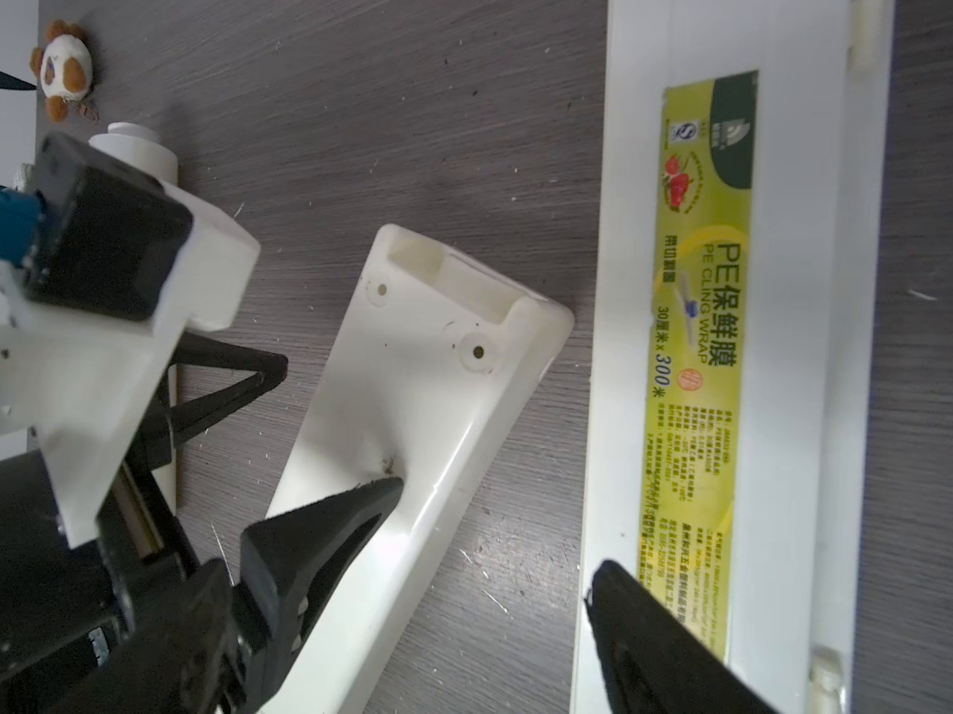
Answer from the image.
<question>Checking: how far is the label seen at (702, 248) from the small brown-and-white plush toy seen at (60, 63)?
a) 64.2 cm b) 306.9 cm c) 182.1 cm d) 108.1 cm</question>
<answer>a)</answer>
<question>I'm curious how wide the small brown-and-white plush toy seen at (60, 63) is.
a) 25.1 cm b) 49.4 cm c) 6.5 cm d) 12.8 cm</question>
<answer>c)</answer>
